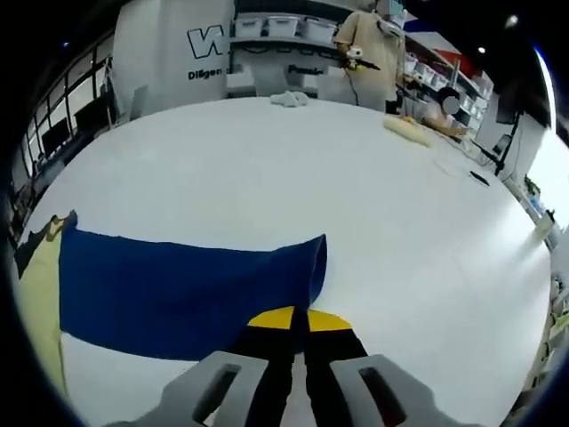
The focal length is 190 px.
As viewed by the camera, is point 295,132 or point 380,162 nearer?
point 380,162

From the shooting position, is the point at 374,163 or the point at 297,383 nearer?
the point at 297,383

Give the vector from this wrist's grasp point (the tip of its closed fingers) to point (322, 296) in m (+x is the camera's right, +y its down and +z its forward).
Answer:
(0.011, 0.005, 0.014)

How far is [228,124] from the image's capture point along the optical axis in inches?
16.15

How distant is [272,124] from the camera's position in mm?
421

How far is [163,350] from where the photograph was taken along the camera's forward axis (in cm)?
8.9

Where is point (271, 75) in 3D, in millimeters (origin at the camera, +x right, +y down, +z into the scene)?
(-201, -1262, 1243)

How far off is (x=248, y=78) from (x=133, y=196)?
1.892 meters

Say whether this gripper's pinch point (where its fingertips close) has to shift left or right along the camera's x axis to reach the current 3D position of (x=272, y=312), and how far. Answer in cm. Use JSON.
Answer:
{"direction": "left", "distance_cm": 2.4}

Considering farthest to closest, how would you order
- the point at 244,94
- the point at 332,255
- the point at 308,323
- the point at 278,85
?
the point at 244,94 → the point at 278,85 → the point at 332,255 → the point at 308,323

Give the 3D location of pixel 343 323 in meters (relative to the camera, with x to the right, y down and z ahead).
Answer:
(0.025, 0.052, 0.085)

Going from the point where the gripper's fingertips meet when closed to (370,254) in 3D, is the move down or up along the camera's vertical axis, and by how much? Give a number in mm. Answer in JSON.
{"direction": "up", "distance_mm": 23}

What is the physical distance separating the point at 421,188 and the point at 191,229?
364mm

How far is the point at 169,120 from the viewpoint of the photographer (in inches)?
18.69

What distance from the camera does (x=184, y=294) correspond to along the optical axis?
123 mm

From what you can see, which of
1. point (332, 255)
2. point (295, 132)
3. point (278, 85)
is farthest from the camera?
point (278, 85)

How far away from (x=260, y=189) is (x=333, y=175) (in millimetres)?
111

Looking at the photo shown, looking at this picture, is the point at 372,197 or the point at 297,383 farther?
the point at 372,197

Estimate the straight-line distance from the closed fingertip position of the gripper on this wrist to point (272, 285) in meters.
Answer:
0.030

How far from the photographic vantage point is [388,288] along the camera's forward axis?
0.149m

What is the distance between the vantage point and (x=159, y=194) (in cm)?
20.9

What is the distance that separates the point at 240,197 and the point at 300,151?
15.6 cm

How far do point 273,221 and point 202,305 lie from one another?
0.359 ft

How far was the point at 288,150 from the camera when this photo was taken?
0.313 meters

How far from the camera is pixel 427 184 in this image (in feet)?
0.981

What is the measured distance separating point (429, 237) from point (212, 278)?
0.825ft

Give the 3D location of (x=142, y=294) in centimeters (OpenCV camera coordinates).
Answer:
(-13.3, 6.3, 11.5)
